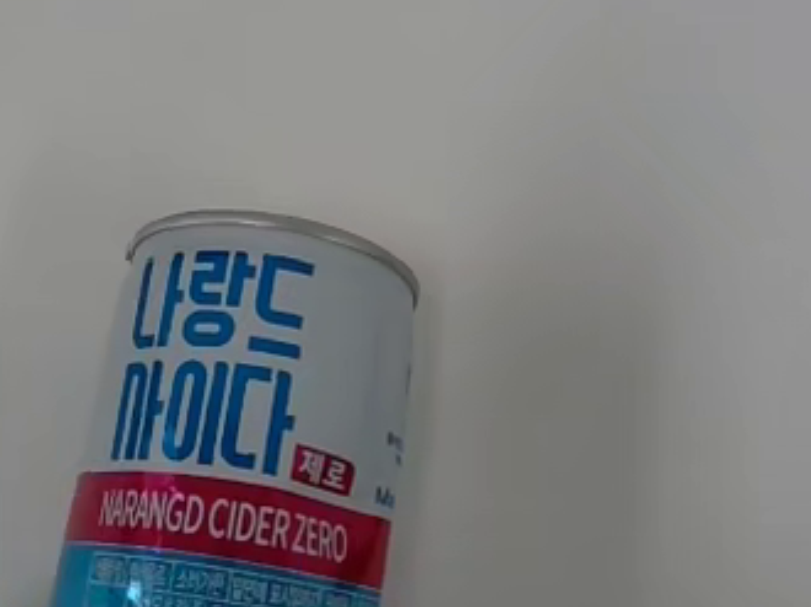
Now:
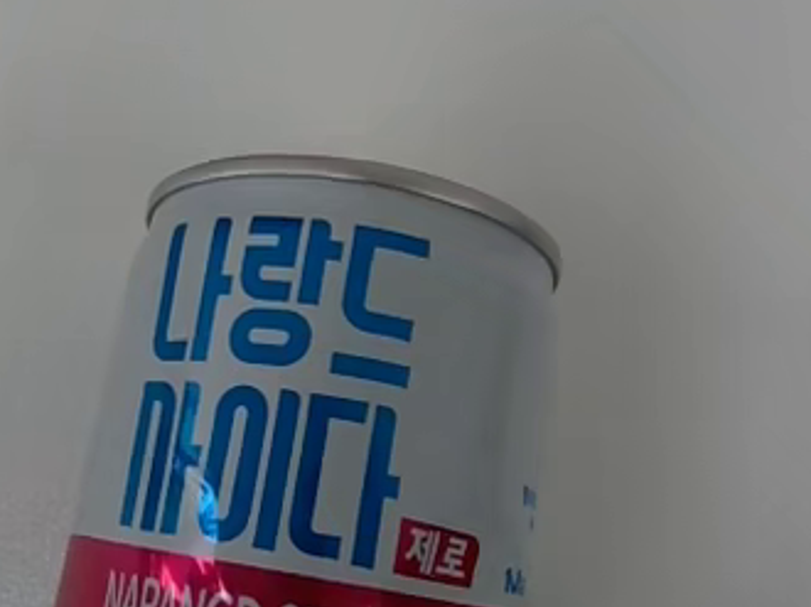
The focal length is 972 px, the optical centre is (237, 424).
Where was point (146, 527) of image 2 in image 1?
[128, 457]
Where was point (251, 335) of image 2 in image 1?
[196, 327]
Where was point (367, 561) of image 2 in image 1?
[272, 470]
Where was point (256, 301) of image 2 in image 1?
[199, 305]
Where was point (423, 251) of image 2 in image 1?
[310, 271]
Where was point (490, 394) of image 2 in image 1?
[358, 365]
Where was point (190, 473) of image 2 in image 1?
[157, 419]
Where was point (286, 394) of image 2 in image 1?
[219, 364]
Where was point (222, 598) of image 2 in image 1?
[178, 497]
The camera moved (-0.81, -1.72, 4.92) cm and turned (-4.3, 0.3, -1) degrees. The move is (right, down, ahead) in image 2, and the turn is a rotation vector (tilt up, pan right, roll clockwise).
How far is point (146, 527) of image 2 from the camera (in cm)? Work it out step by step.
Match in image 1: (128, 457)
Lens distortion: small
With the camera's turn undone = (128, 457) rotated by (4.3, -0.3, 1) degrees = (123, 382)
Shift in y = 382 - 527 = -145 px
Pixels from centre = 382 - 424 = -42 px
Depth = (focal length × move down - pixels from centre × move ahead) / shift = (972 × (-1.72) - (-42) × 4.92) / (-145) = (-1671.84 - (-206.64)) / (-145) = -1465.2 / (-145) = 10.1 cm
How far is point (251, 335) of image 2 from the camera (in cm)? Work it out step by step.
Match in image 1: (196, 327)
Lens distortion: small
With the camera's turn undone = (196, 327) rotated by (4.3, -0.3, 1) degrees = (193, 252)
Shift in y = 252 - 335 = -83 px
Pixels from centre = 252 - 424 = -172 px
Depth = (focal length × move down - pixels from centre × move ahead) / shift = (972 × (-1.72) - (-172) × 4.92) / (-83) = (-1671.84 - (-846.24)) / (-83) = -825.6 / (-83) = 9.9 cm
